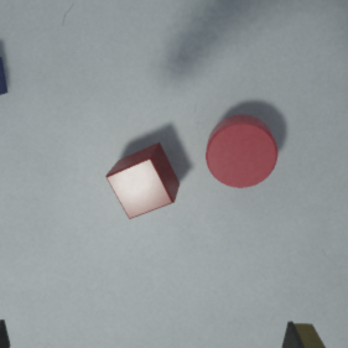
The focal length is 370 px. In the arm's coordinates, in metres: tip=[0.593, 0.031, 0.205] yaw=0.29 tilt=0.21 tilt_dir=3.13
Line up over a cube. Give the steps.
Cube: pixel (144, 181)
Where the gripper would land: (186, 180)
Offset right in the image ≈ -0.023 m
Offset up in the image ≈ 0.011 m
Image right, in the arm's axes = (cos(yaw), sin(yaw)) = (cos(0.29), sin(0.29)) = (0.958, 0.286)
Image up, in the arm's axes = (-sin(yaw), cos(yaw)) = (-0.286, 0.958)
Move = offset right · image right + offset up · image up = -0.023 · (0.958, 0.286) + 0.011 · (-0.286, 0.958) = (-0.025, 0.004) m
Goal = tip + move = (0.593, 0.031) + (-0.025, 0.004) = (0.568, 0.035) m
Distance to move = √((-0.025)² + 0.004²) = 0.025 m
Lined up already (within 0.02 m)? 0.025 ≥ 0.02, so no
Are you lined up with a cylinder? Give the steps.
Cylinder: pixel (241, 151)
Where the gripper would land: (186, 180)
Offset right in the image ≈ 0.033 m
Offset up in the image ≈ 0.029 m
Image right, in the arm's axes = (cos(yaw), sin(yaw)) = (cos(0.29), sin(0.29)) = (0.958, 0.286)
Image up, in the arm's axes = (-sin(yaw), cos(yaw)) = (-0.286, 0.958)
Move = offset right · image right + offset up · image up = 0.033 · (0.958, 0.286) + 0.029 · (-0.286, 0.958) = (0.023, 0.037) m
Goal = tip + move = (0.593, 0.031) + (0.023, 0.037) = (0.616, 0.068) m
Distance to move = √(0.023² + 0.037²) = 0.044 m
Lined up (within 0.02 m)? 0.044 ≥ 0.02, so no
